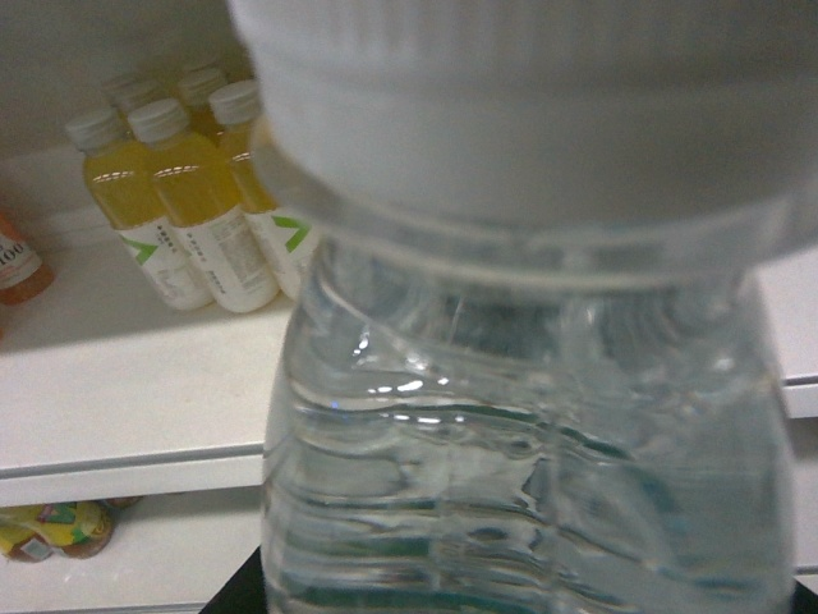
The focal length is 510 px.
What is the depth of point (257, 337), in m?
0.450
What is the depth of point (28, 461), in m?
0.393
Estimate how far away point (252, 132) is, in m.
0.368
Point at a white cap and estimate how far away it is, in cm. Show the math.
Position in the image: (160, 120)
Endpoints: (134, 131), (183, 110)
Size in the image = sqrt((183 - 134)^2 + (131 - 110)^2) = 53 px
Real size ≈ 3.9 cm
Depth = focal length * real size / size in the image = 510 * 3.9 / 53 = 37.5 cm
